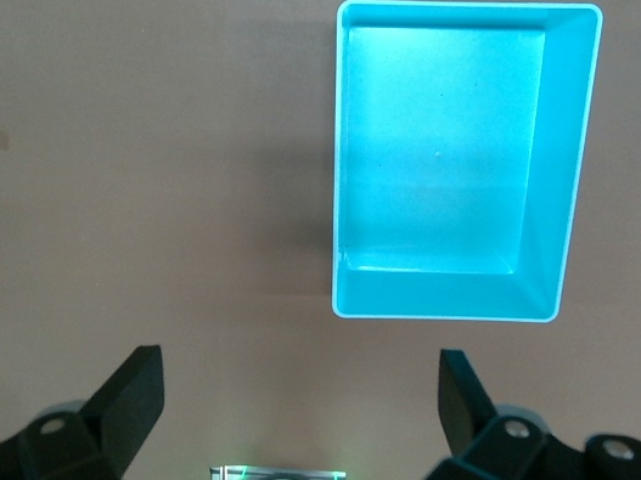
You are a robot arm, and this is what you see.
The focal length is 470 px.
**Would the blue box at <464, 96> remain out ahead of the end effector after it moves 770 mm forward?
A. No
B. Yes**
A

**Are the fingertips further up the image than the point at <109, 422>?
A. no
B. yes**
B

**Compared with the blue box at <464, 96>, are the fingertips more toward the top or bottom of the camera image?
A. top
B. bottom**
B

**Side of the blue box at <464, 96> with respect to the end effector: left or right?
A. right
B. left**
A

